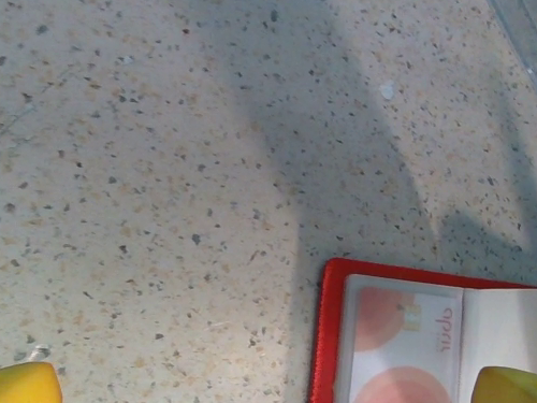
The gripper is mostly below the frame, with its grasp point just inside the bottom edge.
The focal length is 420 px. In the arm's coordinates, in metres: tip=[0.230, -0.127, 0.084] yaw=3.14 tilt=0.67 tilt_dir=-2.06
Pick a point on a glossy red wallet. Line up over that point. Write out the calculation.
Glossy red wallet: at (321, 386)
Where the gripper would land: (199, 341)
Offset right in the picture ≈ 0.050 m
Offset up in the picture ≈ -0.020 m
Picture right, in the arm's axes = (cos(yaw), sin(yaw)) = (cos(3.14), sin(3.14)) = (-1.000, 0.002)
Picture up, in the arm's axes = (-sin(yaw), cos(yaw)) = (-0.002, -1.000)
Move = offset right × picture right + offset up × picture up = 0.050 × (-1.000, 0.002) + (-0.020) × (-0.002, -1.000) = (-0.050, 0.020) m
Goal = tip + move = (0.230, -0.127) + (-0.050, 0.020) = (0.180, -0.107) m
Length of the move = √((-0.050)² + 0.020²) = 0.054 m
Lined up already (within 0.02 m)? 0.054 ≥ 0.02, so no
